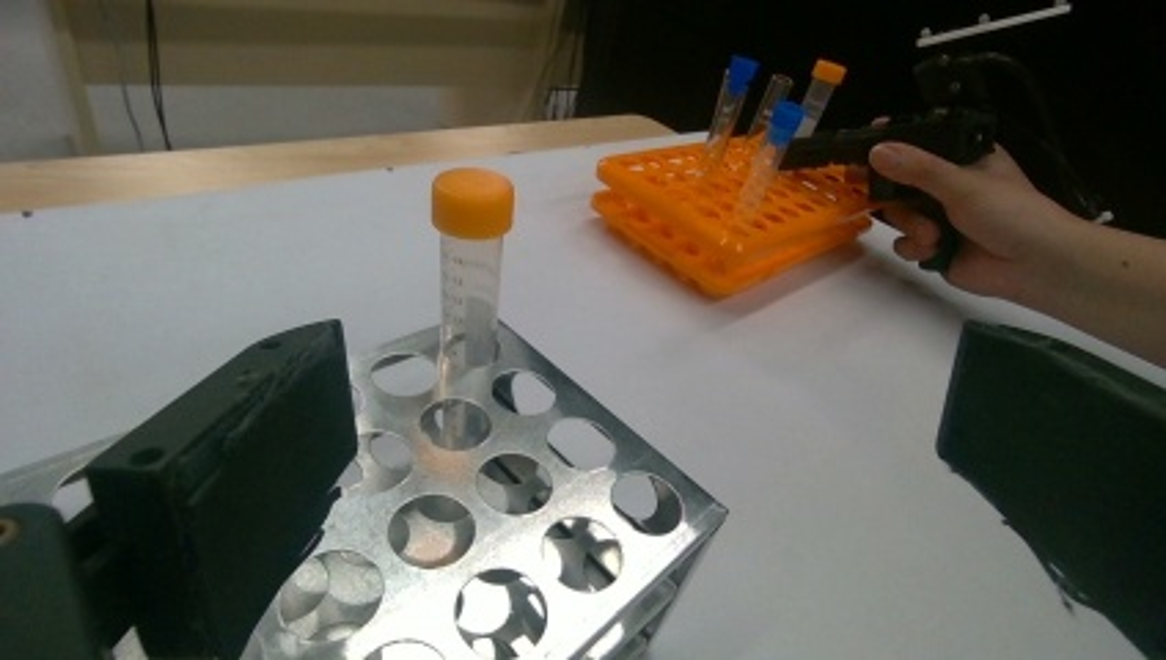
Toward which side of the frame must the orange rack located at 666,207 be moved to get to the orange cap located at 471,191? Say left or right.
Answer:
left
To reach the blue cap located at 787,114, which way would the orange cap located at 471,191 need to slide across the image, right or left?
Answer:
right
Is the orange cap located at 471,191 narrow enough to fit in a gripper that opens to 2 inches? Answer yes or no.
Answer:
Yes.
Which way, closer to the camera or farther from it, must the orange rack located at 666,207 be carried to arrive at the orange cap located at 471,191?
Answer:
closer
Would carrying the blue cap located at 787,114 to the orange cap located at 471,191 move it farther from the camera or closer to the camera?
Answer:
closer
